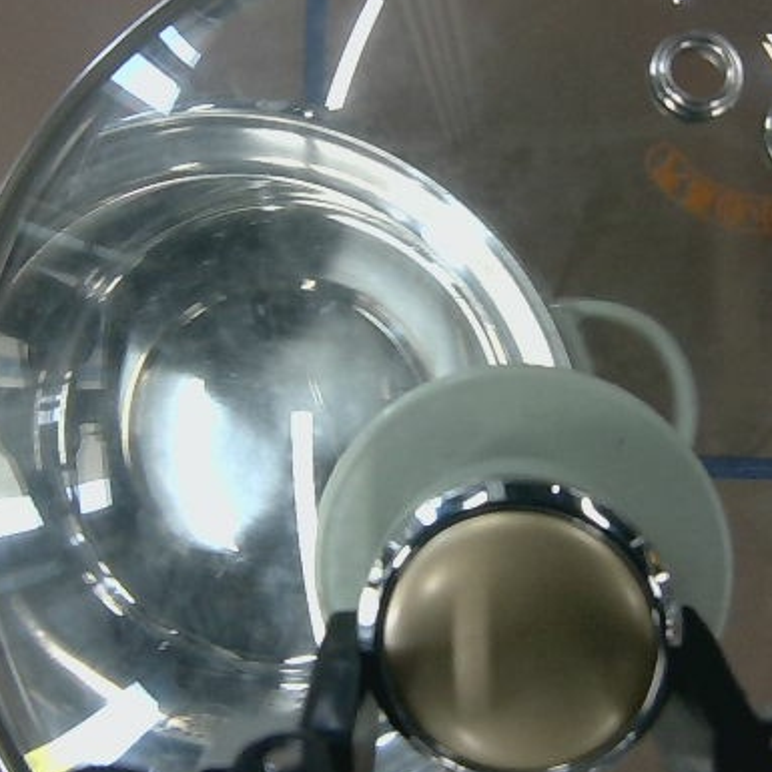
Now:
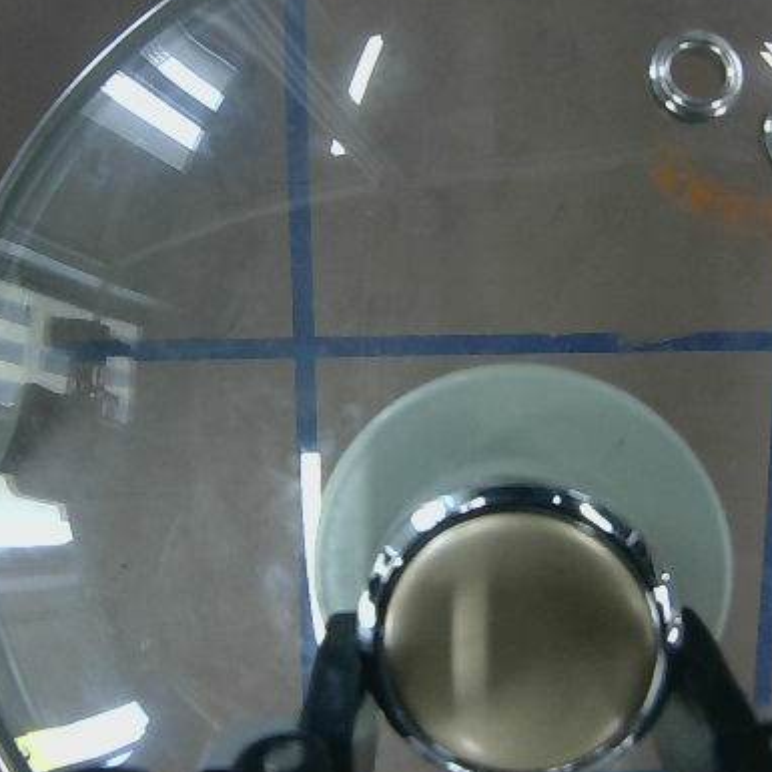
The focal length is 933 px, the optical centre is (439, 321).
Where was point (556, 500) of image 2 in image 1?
moved
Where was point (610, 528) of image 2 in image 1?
moved
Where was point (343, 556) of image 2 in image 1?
moved
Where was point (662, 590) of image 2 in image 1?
moved
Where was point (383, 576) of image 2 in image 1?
moved
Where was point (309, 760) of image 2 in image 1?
on the gripper
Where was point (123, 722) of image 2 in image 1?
moved
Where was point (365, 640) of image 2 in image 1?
moved
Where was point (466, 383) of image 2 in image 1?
moved
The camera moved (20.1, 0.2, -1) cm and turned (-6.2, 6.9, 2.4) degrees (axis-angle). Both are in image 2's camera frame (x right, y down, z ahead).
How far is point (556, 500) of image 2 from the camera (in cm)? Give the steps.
Same point in image 1: it moved, so can't triangulate
Depth ~ 13.2 cm
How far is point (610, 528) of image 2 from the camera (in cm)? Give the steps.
Same point in image 1: it moved, so can't triangulate
Depth ~ 13.2 cm
